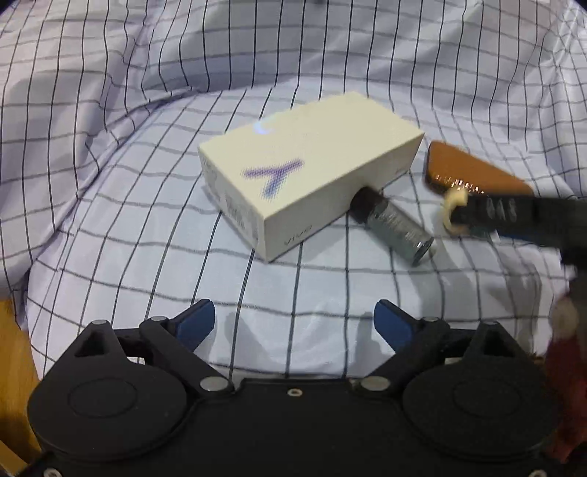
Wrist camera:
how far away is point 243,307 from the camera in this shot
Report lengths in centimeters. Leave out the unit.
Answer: 17.1
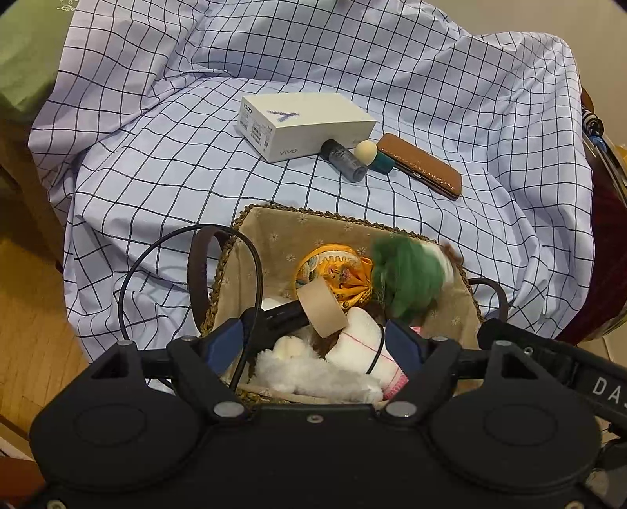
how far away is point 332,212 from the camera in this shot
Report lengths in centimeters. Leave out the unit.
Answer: 31.6
